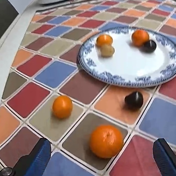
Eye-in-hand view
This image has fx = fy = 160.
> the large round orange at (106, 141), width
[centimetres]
~4.2 centimetres
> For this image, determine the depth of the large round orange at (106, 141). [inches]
~6.7 inches
